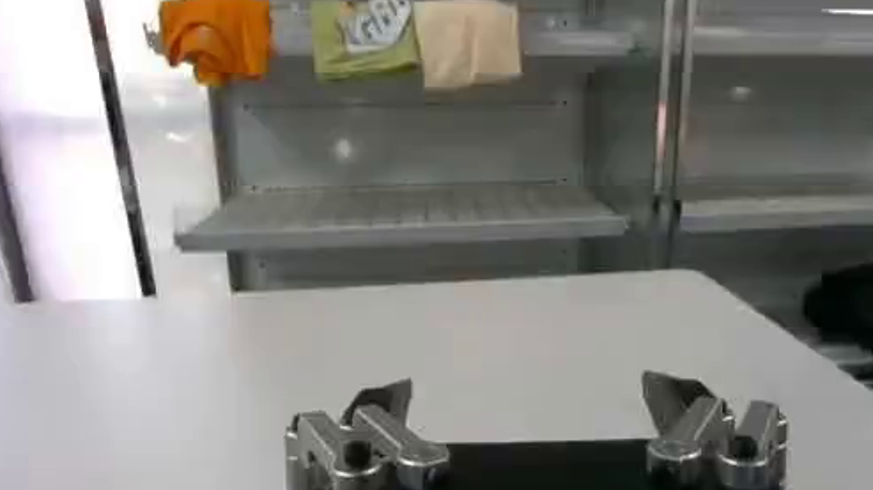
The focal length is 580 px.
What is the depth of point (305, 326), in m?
0.523
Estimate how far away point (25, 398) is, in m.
0.401
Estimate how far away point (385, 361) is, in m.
0.456
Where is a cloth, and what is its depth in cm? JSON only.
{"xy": [216, 30], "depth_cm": 99.7}
